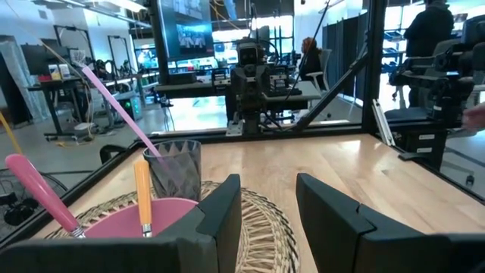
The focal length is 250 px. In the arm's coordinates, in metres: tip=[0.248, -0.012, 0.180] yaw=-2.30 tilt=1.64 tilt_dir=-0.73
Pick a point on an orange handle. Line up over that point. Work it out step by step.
Orange handle: at (142, 170)
Where the gripper would land: below the image
Offset right in the image ≈ -0.158 m
Offset up in the image ≈ 0.208 m
Image right, in the arm's axes = (cos(yaw), sin(yaw)) = (cos(-2.30), sin(-2.30)) = (-0.666, -0.746)
Image up, in the arm's axes = (-sin(yaw), cos(yaw)) = (0.746, -0.666)
Move = offset right × image right + offset up × image up = -0.158 × (-0.666, -0.746) + 0.208 × (0.746, -0.666) = (0.260, -0.021) m
Target = tip + move = (0.248, -0.012) + (0.260, -0.021) = (0.508, -0.033) m
Length of the move = √(0.260² + (-0.021)²) = 0.261 m
Lined up before moving (within 0.02 m)? 0.261 ≥ 0.02, so no
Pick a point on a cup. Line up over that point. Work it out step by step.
Cup: at (180, 189)
Where the gripper would land: below the image
Offset right in the image ≈ -0.117 m
Offset up in the image ≈ 0.235 m
Image right, in the arm's axes = (cos(yaw), sin(yaw)) = (cos(-2.30), sin(-2.30)) = (-0.666, -0.746)
Image up, in the arm's axes = (-sin(yaw), cos(yaw)) = (0.746, -0.666)
Move = offset right × image right + offset up × image up = -0.117 × (-0.666, -0.746) + 0.235 × (0.746, -0.666) = (0.253, -0.069) m
Target = tip + move = (0.248, -0.012) + (0.253, -0.069) = (0.501, -0.081) m
Length of the move = √(0.253² + (-0.069)²) = 0.262 m
Lined up before moving (within 0.02 m)? 0.262 ≥ 0.02, so no
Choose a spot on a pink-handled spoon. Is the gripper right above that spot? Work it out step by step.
Pink-handled spoon: at (19, 165)
Where the gripper would land: below the image
Offset right in the image ≈ -0.235 m
Offset up in the image ≈ 0.121 m
Image right, in the arm's axes = (cos(yaw), sin(yaw)) = (cos(-2.30), sin(-2.30)) = (-0.666, -0.746)
Image up, in the arm's axes = (-sin(yaw), cos(yaw)) = (0.746, -0.666)
Move = offset right × image right + offset up × image up = -0.235 × (-0.666, -0.746) + 0.121 × (0.746, -0.666) = (0.247, 0.095) m
Target = tip + move = (0.248, -0.012) + (0.247, 0.095) = (0.495, 0.083) m
Length of the move = √(0.247² + 0.095²) = 0.265 m
Lined up (within 0.02 m)? 0.265 ≥ 0.02, so no
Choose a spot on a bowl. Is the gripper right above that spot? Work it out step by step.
Bowl: at (120, 226)
Where the gripper would land: below the image
Offset right in the image ≈ -0.171 m
Offset up in the image ≈ 0.153 m
Image right, in the arm's axes = (cos(yaw), sin(yaw)) = (cos(-2.30), sin(-2.30)) = (-0.666, -0.746)
Image up, in the arm's axes = (-sin(yaw), cos(yaw)) = (0.746, -0.666)
Move = offset right × image right + offset up × image up = -0.171 × (-0.666, -0.746) + 0.153 × (0.746, -0.666) = (0.228, 0.026) m
Target = tip + move = (0.248, -0.012) + (0.228, 0.026) = (0.476, 0.014) m
Length of the move = √(0.228² + 0.026²) = 0.229 m
Lined up (within 0.02 m)? 0.229 ≥ 0.02, so no
